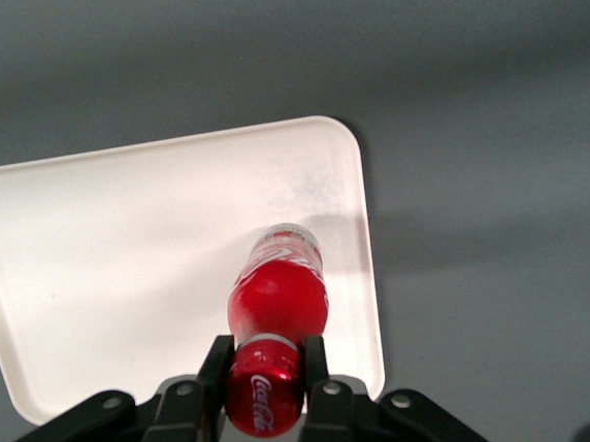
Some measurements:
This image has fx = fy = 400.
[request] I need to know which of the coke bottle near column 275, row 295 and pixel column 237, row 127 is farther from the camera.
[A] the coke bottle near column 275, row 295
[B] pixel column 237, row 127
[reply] B
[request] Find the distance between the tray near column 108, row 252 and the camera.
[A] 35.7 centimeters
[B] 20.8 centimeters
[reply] A
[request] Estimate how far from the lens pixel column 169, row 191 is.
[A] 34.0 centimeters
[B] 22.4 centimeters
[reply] A
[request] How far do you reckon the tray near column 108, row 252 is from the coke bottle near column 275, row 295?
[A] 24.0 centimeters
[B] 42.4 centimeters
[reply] A
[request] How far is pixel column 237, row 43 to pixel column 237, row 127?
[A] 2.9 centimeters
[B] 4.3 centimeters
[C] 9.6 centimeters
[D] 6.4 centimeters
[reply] D
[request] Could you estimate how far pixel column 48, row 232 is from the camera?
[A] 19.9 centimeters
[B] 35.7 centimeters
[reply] B
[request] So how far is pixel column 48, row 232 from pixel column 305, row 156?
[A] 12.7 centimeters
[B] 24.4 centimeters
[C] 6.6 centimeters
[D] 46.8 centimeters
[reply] B
